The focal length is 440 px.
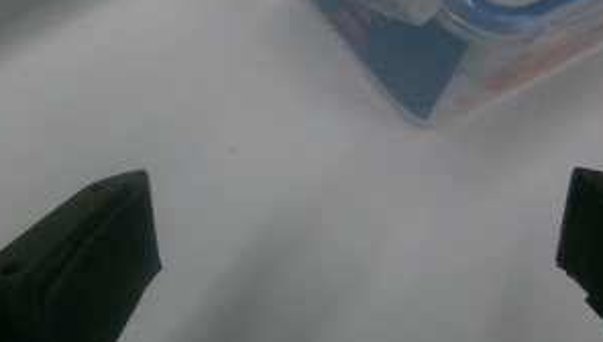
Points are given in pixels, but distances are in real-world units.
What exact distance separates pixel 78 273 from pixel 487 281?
13.3cm

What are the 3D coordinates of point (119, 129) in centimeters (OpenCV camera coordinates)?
(-6.7, -1.5, 16.4)

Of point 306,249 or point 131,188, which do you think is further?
point 306,249

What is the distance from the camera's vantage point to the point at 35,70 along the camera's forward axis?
0.17 meters

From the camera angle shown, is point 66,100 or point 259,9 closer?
point 66,100

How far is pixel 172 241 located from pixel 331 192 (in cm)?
5.8

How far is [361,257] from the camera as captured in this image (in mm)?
152

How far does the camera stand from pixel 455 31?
13.1 cm

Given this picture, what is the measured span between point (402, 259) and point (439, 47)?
74 millimetres

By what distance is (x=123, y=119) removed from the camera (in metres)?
0.17

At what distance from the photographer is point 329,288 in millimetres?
146

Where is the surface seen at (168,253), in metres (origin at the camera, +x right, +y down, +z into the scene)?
(-0.043, 0.027, 0.145)

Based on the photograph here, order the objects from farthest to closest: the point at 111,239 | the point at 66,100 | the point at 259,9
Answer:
1. the point at 259,9
2. the point at 66,100
3. the point at 111,239

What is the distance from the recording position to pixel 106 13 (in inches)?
7.46

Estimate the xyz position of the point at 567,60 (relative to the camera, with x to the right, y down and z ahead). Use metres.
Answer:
(0.132, -0.055, 0.212)

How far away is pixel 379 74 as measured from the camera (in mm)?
187

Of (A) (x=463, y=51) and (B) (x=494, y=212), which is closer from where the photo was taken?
(A) (x=463, y=51)

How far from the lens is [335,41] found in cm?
19.8

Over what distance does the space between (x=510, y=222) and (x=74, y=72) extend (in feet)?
0.59

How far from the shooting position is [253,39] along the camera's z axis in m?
0.19

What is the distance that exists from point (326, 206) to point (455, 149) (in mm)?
61

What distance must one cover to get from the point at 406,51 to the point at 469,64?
29 millimetres

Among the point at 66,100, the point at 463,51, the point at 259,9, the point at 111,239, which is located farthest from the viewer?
the point at 259,9
